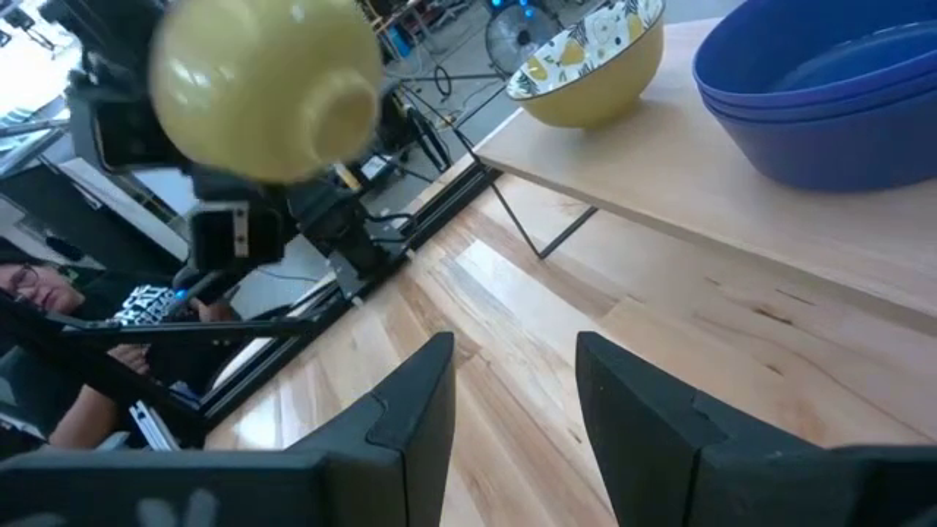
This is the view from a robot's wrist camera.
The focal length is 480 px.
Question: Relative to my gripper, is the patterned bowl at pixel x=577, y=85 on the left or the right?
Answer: right

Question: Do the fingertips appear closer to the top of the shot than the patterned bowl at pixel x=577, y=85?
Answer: no

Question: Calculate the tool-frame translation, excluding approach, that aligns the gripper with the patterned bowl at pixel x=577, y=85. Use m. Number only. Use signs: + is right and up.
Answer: (0.06, 0.06)

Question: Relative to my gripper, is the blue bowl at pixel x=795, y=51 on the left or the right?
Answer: right

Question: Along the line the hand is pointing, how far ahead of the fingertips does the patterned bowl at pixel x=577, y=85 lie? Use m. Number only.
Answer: 0.24

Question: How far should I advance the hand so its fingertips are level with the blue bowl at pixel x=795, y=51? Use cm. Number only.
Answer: 16

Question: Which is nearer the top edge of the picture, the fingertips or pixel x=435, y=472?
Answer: the fingertips

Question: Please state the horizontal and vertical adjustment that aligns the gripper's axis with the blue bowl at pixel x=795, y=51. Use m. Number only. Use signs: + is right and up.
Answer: (0.15, 0.07)

